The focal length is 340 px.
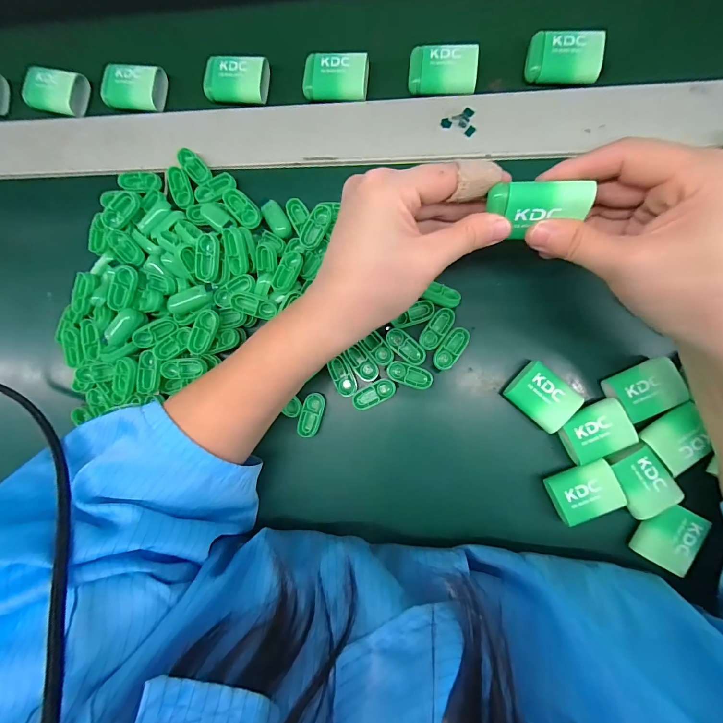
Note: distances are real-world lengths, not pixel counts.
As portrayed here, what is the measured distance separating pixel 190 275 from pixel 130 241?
65mm

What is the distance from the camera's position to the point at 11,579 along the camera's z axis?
160mm

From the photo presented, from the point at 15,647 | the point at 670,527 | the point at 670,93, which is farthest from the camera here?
the point at 670,93

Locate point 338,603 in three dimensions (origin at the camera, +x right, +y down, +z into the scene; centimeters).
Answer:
(-1.3, 13.6, 19.2)

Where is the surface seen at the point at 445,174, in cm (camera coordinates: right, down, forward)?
(4.2, -9.4, 17.3)

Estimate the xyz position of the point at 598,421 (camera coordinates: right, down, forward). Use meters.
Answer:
(0.162, 0.041, 0.235)

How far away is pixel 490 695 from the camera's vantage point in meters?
0.163

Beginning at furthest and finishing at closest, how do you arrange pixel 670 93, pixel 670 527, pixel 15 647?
pixel 670 93, pixel 670 527, pixel 15 647

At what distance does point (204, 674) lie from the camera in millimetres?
149

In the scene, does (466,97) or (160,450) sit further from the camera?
(466,97)

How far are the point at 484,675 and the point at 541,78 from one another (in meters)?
0.386

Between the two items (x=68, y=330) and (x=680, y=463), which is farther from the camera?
(x=68, y=330)

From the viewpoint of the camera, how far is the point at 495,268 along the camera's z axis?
0.866 ft

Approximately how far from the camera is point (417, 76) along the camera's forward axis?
0.264 metres

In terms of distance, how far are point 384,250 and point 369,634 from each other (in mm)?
197

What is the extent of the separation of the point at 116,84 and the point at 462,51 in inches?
11.15

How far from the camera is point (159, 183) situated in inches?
11.13

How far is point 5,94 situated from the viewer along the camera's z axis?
1.036ft

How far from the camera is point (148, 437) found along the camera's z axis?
0.664 ft

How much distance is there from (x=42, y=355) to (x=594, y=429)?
47.5 cm

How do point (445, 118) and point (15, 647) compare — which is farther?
point (445, 118)

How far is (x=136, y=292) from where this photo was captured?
10.16 inches

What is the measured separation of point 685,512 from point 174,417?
13.08 inches
